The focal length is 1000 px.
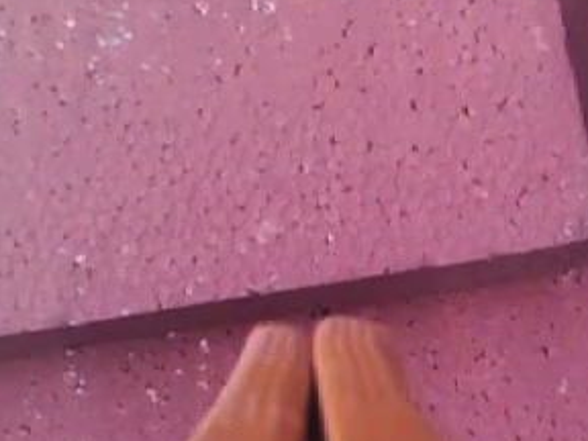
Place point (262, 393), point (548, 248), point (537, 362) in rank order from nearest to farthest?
1. point (262, 393)
2. point (548, 248)
3. point (537, 362)

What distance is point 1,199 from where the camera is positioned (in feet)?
0.759

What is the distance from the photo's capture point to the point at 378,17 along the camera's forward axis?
0.729ft

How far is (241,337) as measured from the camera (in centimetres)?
26.9

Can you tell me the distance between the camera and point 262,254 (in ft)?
0.717

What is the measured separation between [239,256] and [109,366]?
0.073 m

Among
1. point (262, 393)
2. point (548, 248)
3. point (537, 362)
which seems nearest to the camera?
point (262, 393)

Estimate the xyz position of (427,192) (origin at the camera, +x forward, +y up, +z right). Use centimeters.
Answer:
(21.4, 0.6, 2.9)

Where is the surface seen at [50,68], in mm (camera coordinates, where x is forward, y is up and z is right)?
(235, 36, -57)

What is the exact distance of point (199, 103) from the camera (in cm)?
22.7

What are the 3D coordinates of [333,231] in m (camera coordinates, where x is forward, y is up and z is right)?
(0.216, -0.002, 0.009)

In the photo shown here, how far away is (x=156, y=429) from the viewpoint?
0.884 feet

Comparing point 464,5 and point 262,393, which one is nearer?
point 262,393

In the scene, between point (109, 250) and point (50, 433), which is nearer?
point (109, 250)

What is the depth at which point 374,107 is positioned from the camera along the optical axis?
0.219 metres

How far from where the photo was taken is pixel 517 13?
216 mm

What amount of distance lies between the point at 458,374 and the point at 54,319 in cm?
10.1

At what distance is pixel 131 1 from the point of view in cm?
23.4

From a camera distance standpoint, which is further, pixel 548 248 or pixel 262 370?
pixel 548 248

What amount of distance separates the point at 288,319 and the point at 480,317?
0.161 ft

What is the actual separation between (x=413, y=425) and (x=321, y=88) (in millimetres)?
138
